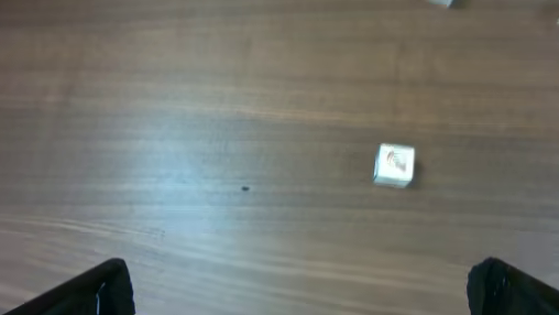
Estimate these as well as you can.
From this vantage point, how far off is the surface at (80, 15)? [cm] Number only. 45.2
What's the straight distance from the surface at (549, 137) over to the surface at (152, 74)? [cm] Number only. 42.1
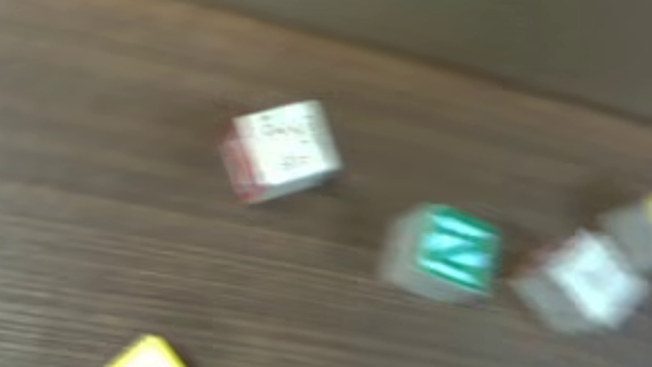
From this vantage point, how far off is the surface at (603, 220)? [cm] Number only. 37.3
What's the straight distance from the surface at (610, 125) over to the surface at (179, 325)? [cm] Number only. 23.9
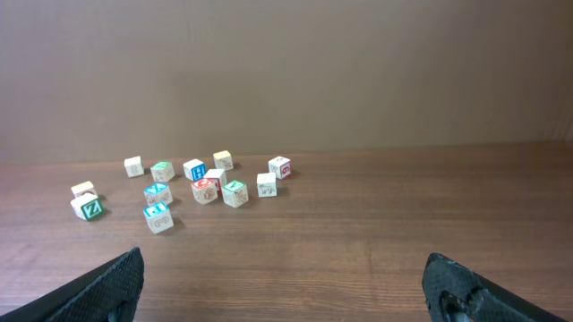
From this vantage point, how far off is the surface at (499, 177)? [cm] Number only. 47.3
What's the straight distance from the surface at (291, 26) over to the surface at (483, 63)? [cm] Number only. 35.7
